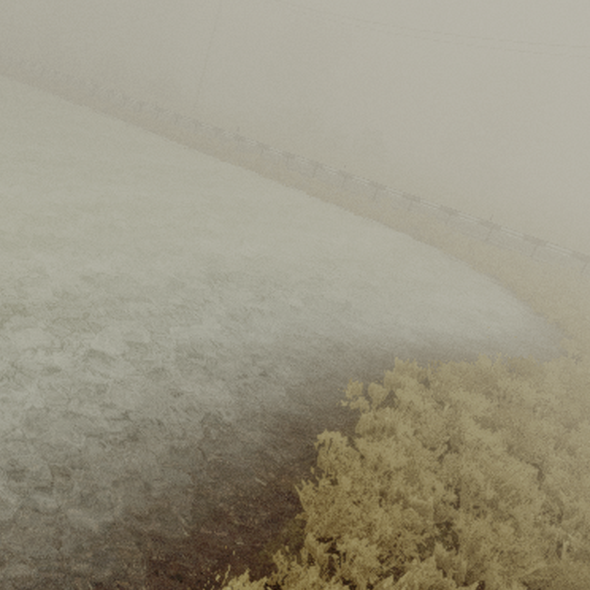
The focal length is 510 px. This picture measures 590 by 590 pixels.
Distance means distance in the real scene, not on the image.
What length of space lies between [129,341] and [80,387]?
158 centimetres

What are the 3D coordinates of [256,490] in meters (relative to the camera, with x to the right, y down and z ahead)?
(-0.49, 2.28, 6.13)

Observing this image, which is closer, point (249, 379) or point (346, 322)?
point (249, 379)

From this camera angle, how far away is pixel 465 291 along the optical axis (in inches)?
692

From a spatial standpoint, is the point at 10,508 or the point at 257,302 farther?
the point at 257,302

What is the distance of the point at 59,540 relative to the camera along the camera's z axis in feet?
15.5

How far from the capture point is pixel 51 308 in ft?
28.3

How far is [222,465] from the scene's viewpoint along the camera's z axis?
250 inches

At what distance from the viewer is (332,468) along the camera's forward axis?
6818 mm

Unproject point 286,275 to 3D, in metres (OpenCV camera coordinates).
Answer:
(-0.31, -0.58, 13.90)

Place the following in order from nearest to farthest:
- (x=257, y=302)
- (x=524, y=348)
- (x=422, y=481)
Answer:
(x=422, y=481)
(x=257, y=302)
(x=524, y=348)

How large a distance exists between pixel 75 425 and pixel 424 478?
436 centimetres

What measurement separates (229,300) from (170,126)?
24507 millimetres

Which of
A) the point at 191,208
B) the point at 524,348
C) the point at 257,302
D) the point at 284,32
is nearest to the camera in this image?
the point at 257,302

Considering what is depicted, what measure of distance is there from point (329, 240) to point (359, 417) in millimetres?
11725

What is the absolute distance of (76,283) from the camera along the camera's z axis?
9828 millimetres

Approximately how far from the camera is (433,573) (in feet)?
18.8

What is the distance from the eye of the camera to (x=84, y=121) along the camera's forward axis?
2998 cm

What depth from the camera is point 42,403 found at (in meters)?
6.34

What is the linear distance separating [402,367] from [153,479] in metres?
5.67

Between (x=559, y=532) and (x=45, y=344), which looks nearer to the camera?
(x=559, y=532)

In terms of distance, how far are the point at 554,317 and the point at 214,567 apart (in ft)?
46.6

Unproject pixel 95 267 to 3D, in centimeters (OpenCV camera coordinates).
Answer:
(-446, -63, 1081)
